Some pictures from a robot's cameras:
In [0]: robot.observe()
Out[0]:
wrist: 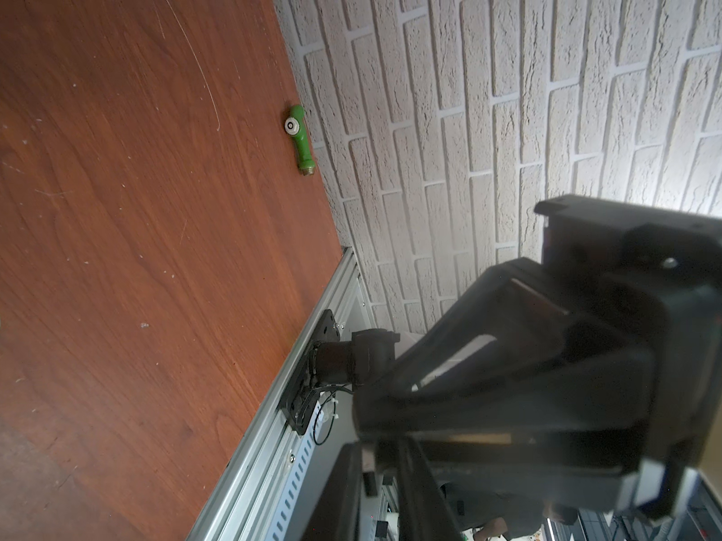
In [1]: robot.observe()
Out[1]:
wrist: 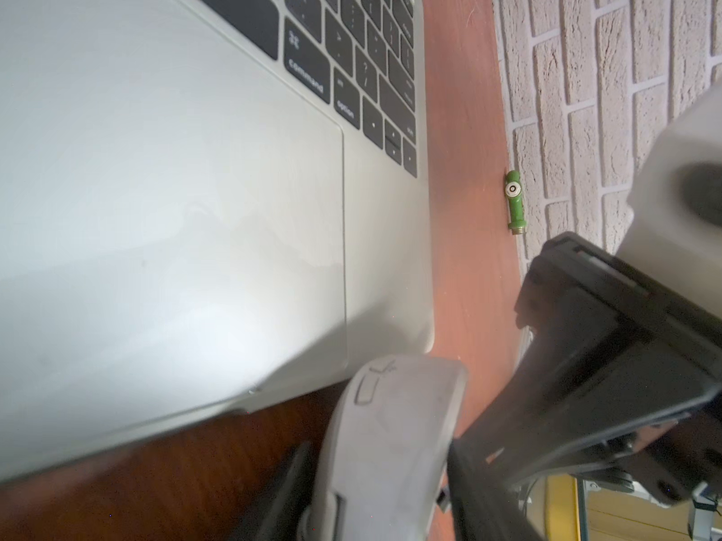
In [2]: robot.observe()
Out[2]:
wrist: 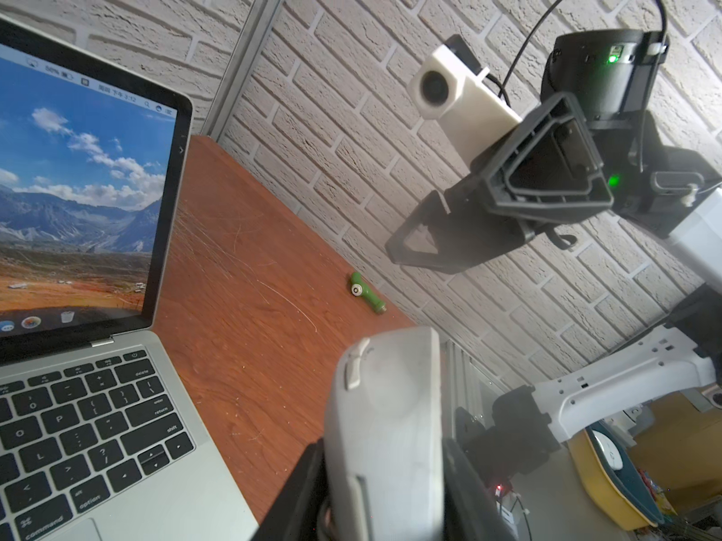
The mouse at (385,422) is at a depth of 0.069 m.
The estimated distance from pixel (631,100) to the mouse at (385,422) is 0.294 m.
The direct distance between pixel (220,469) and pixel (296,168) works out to 0.575 m.
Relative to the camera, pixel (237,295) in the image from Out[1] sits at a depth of 0.084 m.
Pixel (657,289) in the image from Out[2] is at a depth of 0.573 m.
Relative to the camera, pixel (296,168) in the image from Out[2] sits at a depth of 0.704 m.
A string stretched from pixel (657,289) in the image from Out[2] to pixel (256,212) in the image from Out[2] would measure 0.809 m.
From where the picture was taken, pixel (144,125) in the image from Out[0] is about 0.270 m away.
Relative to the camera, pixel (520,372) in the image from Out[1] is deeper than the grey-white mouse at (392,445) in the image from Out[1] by 0.038 m.
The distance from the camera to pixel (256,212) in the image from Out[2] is 0.592 m.
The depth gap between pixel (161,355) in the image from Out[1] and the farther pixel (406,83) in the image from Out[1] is 0.109 m.
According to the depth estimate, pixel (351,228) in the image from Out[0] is 0.689 m from the camera.
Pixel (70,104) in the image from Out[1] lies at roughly 0.060 m from the camera.
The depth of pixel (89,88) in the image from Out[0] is 0.234 m.
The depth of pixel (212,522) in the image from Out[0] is 0.281 m.
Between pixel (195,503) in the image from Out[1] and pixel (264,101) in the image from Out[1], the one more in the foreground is pixel (195,503) in the image from Out[1].
